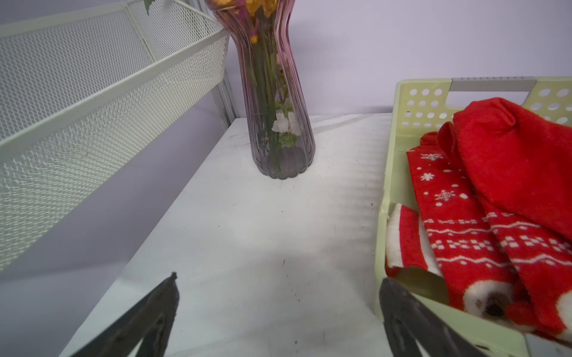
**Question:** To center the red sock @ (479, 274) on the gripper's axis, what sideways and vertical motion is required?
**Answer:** Right: 14.3 centimetres, down: 3.7 centimetres

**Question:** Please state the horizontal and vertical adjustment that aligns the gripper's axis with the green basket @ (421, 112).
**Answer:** Right: 20.9 centimetres, up: 3.2 centimetres

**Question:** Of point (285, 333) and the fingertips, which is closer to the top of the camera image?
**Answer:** The fingertips

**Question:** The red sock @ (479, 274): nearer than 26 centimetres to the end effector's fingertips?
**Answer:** Yes

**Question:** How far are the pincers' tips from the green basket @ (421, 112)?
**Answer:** 32.2 centimetres

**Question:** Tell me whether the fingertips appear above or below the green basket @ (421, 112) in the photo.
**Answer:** Below

